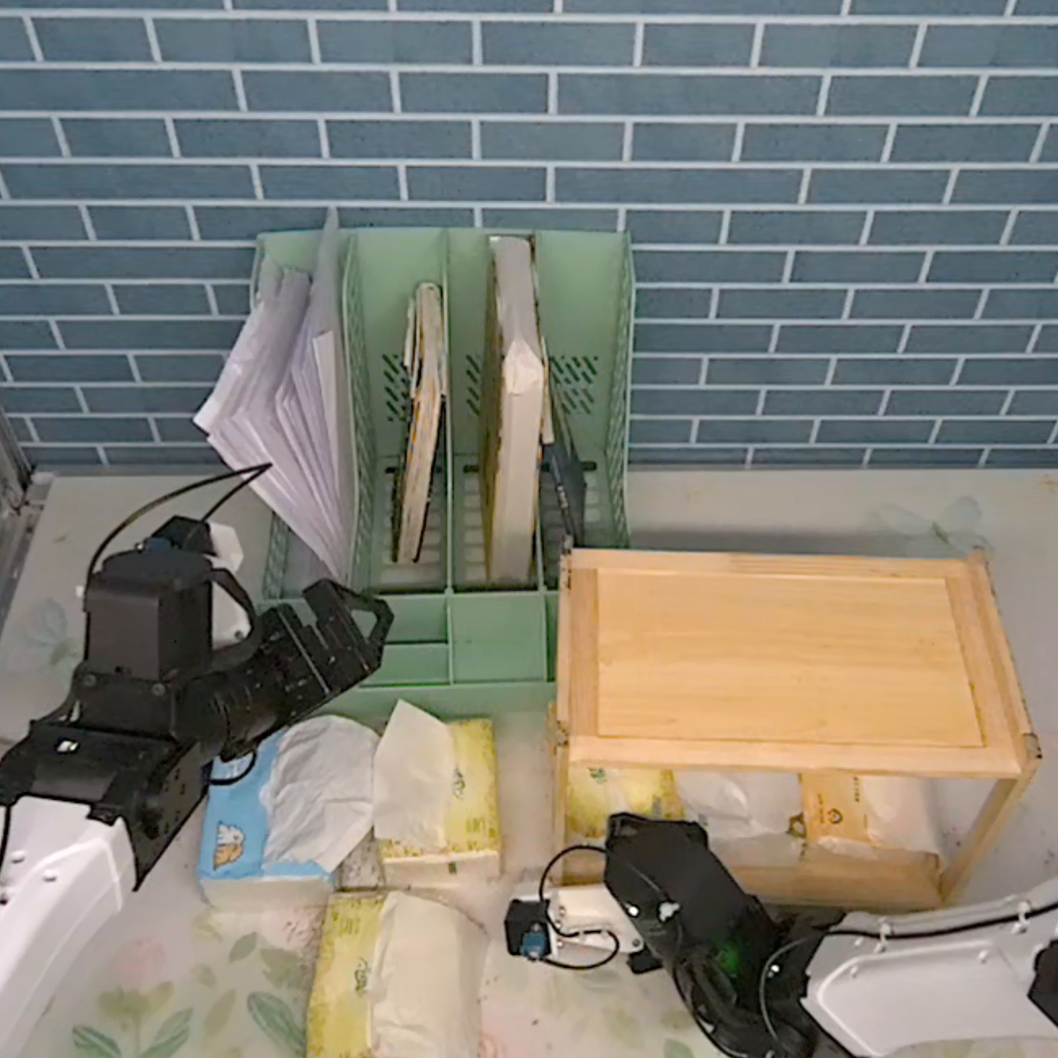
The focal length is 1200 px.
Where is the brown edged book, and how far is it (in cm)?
(428, 404), 101.1 cm
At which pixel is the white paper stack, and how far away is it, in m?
(278, 404), 0.923 m
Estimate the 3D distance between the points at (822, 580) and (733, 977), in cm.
30.3
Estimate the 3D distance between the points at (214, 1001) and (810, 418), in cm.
78.2
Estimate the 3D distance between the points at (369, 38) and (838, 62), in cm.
36.5
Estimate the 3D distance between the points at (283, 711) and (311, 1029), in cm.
25.6
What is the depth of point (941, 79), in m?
0.953
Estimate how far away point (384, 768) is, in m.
0.936
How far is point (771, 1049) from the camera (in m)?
0.677
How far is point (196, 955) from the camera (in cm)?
91.2
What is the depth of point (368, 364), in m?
1.149
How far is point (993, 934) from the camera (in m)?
0.559
